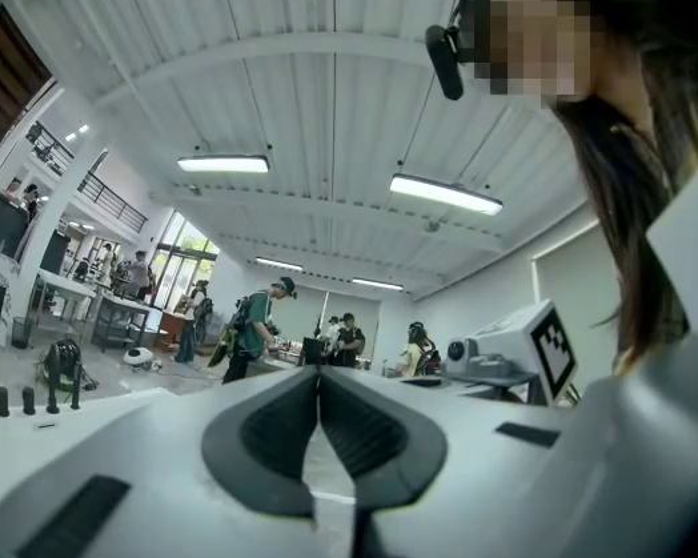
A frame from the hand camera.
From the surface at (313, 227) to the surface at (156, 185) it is 273.1 centimetres.
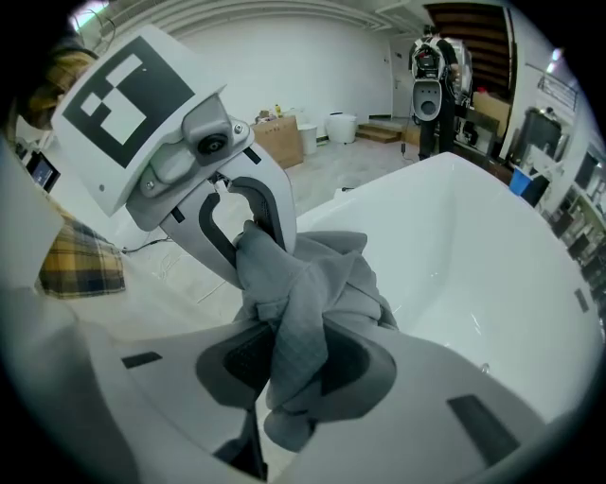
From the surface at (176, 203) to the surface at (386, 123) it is 372.9 centimetres.
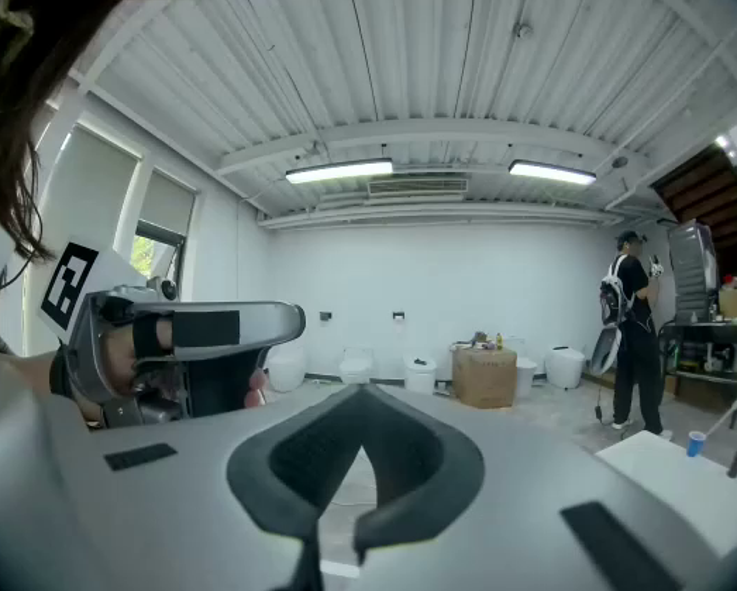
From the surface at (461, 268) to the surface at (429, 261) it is 48.2 centimetres.
